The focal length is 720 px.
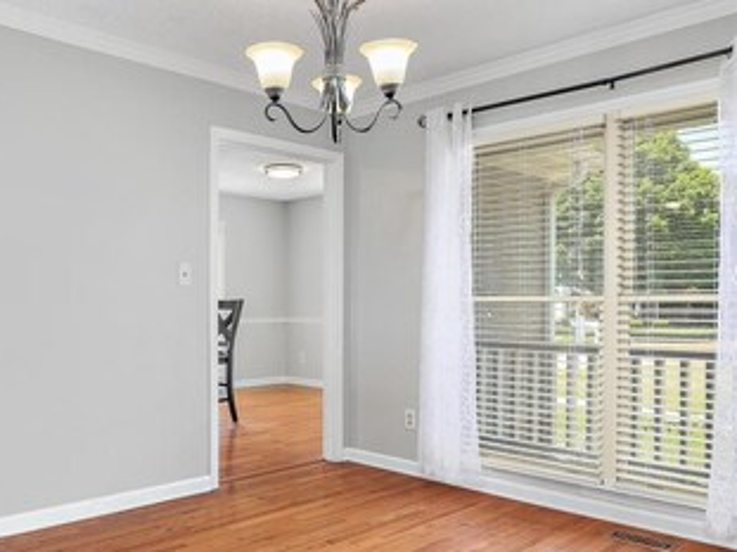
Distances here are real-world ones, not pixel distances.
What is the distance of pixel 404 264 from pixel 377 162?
0.72 meters

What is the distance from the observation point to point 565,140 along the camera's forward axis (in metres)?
4.10

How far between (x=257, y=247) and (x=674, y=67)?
659 cm

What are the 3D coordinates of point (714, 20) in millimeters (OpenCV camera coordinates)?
(1586, -1172, 3480)

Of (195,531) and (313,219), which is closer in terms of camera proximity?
(195,531)

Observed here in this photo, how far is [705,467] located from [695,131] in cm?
162

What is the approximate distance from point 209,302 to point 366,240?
1.24m

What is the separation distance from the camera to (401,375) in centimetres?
469

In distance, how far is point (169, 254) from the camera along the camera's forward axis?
3996mm

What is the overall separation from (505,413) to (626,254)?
116cm

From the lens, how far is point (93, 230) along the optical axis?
365 centimetres

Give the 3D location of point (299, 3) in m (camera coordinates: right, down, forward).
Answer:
(-0.33, -1.26, 3.38)

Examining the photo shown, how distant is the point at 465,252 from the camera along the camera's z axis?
13.9 feet

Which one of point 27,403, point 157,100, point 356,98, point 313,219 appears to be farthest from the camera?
point 313,219

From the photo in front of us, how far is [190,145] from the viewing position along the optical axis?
413 cm

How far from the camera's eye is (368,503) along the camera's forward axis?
390cm

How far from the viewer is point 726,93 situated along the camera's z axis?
10.9 feet

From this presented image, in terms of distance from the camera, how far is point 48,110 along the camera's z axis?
138 inches

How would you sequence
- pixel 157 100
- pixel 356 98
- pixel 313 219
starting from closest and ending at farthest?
pixel 157 100
pixel 356 98
pixel 313 219

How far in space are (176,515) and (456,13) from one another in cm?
289

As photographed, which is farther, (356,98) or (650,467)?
(356,98)

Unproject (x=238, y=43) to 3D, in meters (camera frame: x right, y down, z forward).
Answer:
(-0.71, -1.24, 3.87)
